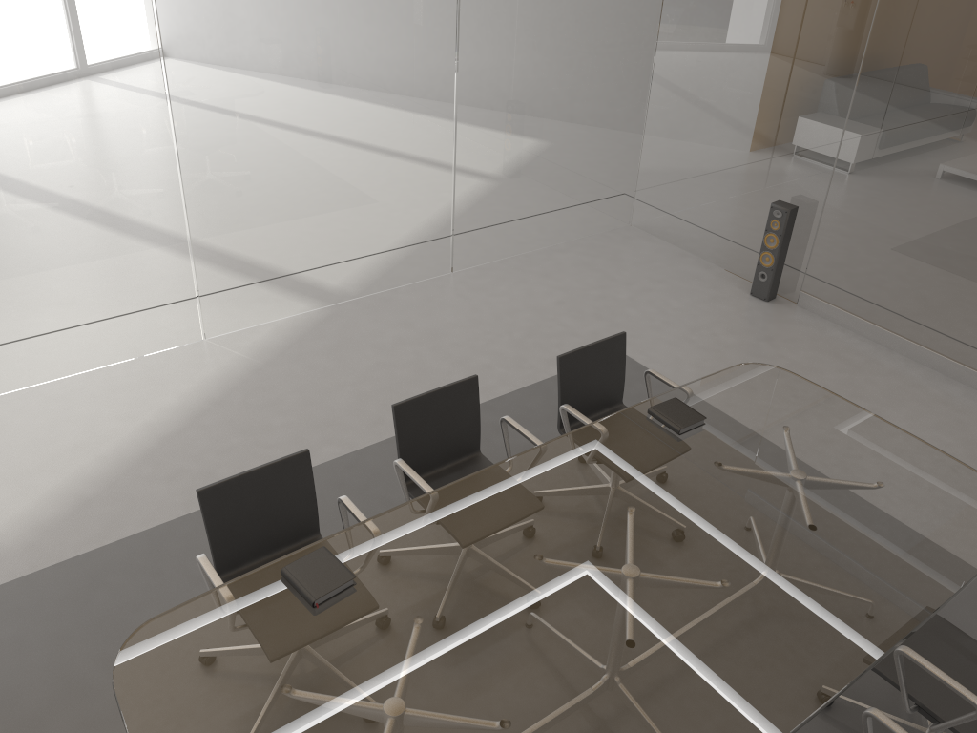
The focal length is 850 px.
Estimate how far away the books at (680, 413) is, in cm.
351.2
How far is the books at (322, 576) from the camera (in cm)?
265.9
